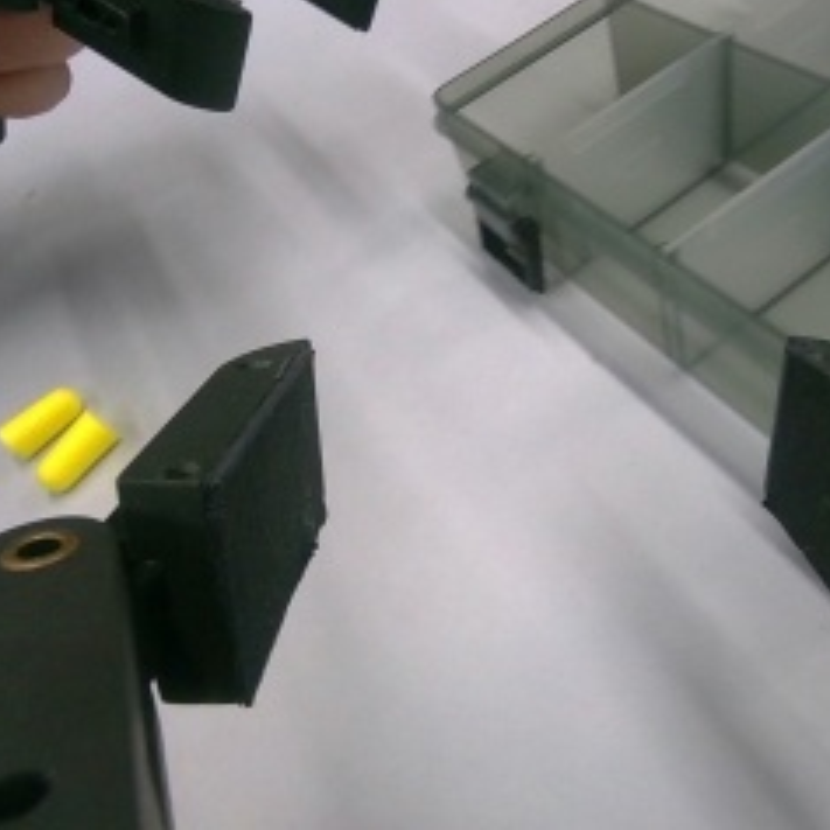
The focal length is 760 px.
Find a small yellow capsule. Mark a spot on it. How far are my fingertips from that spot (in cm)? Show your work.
Where the fingertips would meet: at (553, 453), depth: about 11.2 cm
Small yellow capsule: at (89, 436), depth: about 22.2 cm
Ahead = object depth - fingertip depth = 22.2 - 11.2 = 11.0 cm
Right of the fingertips: about -12.7 cm
Down from the fingertips: about 0.1 cm
Distance = sqrt(ahead^2 + right^2 + down^2) = sqrt(11.0^2 + (-12.7)^2 + 0.1^2) = 16.8 cm
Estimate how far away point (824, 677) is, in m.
0.144
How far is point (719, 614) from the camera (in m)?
0.155
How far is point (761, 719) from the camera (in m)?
0.142
